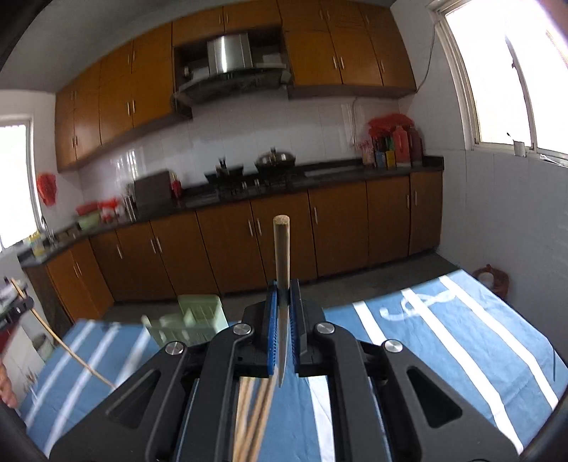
Operator: Estimate depth: pixel column 342, row 203. Use m. Tell me briefly.
Robot: Around 1.46 m.
Operator: From where the camera sits, does pixel column 214, row 168 lie nearer than pixel column 352, row 58? True or false?
Robot: false
Operator: i need the depth for pixel column 419, row 320
Use m. Tell me briefly.
Robot: Roughly 0.37 m.
Operator: What's the range from the camera to pixel column 135, row 103 in m? Tell me briefly.
Robot: Pixel column 135, row 103 sits about 1.27 m away.
Operator: does pixel column 240, row 291 exceed 4 m in distance from the camera
True or false?
Robot: false
Operator: Let me know the depth of pixel column 201, row 58. Use m. Tell me briefly.
Robot: 1.50 m, roughly.
Operator: What is the distance between pixel column 240, row 291 and pixel column 352, row 58, measured point to point in m? Tell me briefly.
Robot: It comes to 2.10 m.
